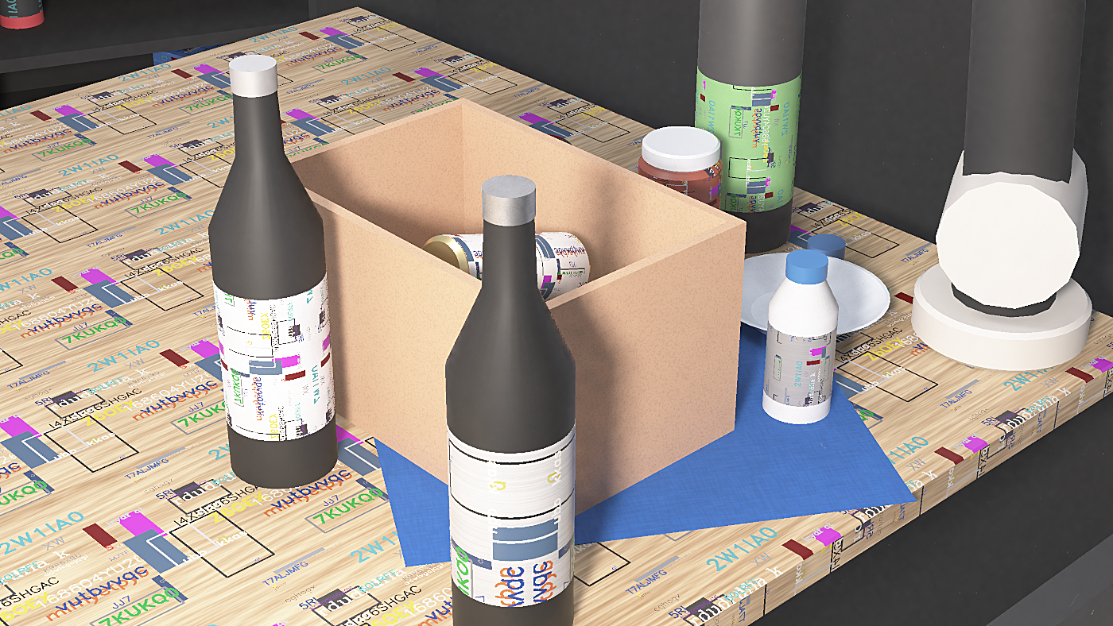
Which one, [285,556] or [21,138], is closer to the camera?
[285,556]

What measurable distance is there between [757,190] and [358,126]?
0.46 metres

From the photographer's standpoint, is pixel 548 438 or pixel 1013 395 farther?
pixel 1013 395

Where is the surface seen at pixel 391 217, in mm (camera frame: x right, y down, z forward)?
(-129, -75, 1461)

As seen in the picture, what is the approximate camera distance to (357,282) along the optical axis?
1307 millimetres

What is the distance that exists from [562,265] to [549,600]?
0.31 metres

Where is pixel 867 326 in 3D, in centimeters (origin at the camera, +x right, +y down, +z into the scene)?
(25.0, 1.1, 150.7)

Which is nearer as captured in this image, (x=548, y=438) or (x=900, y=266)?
(x=548, y=438)

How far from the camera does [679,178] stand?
1501 mm

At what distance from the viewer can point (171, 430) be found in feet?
4.49

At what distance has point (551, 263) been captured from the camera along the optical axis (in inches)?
53.11

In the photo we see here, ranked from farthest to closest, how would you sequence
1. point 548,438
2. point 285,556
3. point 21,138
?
point 21,138
point 285,556
point 548,438

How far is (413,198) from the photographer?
1.47 metres

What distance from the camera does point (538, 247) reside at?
134.6 cm

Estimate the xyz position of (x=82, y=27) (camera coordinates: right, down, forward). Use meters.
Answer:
(-0.609, -0.367, 2.406)

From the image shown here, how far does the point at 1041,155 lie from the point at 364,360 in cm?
52.0

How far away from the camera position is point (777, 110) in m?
1.56

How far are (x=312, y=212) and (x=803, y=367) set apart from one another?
37.5 cm

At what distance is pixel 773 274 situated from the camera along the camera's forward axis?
155.9 centimetres

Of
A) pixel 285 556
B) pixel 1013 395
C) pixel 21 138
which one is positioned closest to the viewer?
pixel 285 556

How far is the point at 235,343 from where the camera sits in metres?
1.25

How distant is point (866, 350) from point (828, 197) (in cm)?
43.7

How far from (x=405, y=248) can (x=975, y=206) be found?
440mm
